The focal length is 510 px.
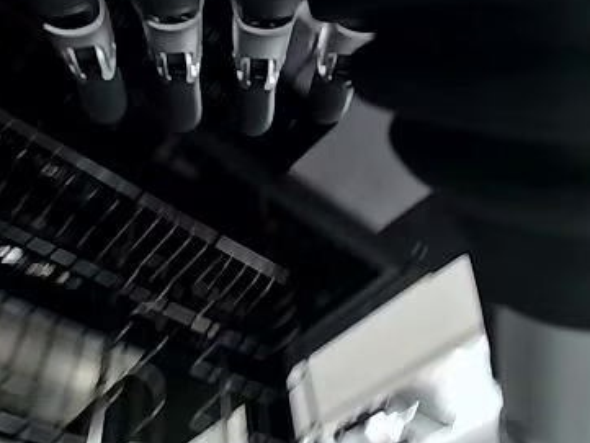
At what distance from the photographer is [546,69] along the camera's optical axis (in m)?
0.06

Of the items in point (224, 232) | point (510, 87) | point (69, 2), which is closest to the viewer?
point (510, 87)

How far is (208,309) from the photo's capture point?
1.483 ft

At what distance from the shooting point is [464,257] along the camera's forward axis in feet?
1.41

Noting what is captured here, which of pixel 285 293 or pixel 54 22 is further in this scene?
pixel 285 293

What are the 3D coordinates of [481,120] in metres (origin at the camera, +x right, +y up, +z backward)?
(0.030, 0.017, -0.085)

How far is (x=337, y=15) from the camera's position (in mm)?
85

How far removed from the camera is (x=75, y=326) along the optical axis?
0.44 meters

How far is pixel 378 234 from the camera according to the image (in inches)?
16.12

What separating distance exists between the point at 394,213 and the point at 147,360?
263 mm

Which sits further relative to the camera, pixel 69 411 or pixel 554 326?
pixel 69 411

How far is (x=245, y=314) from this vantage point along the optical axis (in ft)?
1.51

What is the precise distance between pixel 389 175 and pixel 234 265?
14.9 cm

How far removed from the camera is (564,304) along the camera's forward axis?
121 mm

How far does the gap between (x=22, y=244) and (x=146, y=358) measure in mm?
156

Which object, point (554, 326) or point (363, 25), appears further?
point (554, 326)

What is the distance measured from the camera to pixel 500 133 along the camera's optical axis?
0.286ft

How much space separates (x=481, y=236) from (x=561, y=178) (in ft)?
0.09

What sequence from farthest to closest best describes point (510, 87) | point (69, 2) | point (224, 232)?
1. point (224, 232)
2. point (69, 2)
3. point (510, 87)

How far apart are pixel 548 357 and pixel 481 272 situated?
0.04 meters

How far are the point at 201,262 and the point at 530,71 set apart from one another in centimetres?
37.6

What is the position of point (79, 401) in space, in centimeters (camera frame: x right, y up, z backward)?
(-20.9, -17.4, -49.4)

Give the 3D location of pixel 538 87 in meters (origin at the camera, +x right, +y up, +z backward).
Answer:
(0.030, 0.017, -0.066)
